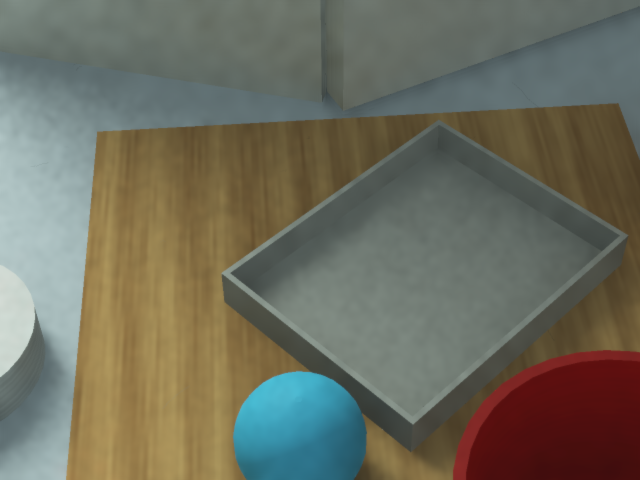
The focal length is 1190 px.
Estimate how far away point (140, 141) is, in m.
0.477
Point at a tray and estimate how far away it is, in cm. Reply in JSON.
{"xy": [423, 278], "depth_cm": 42.0}
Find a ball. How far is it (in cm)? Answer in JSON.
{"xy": [300, 430], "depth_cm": 33.5}
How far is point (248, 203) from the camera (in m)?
0.452
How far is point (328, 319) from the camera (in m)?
0.408
